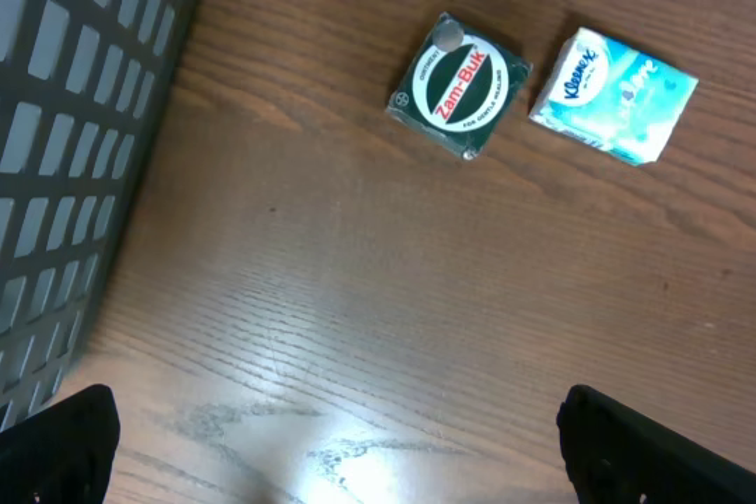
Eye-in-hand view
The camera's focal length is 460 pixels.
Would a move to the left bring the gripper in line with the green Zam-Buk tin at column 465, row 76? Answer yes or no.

no

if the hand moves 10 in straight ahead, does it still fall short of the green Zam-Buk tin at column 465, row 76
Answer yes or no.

no

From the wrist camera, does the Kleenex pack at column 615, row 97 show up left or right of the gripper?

right

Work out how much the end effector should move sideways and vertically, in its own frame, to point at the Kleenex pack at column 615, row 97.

6.3 in to the right and 1.5 in up

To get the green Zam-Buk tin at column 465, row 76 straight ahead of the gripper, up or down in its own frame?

up

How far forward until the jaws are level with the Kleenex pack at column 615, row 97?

approx. 7.9 in

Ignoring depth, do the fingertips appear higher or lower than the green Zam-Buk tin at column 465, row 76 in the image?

lower

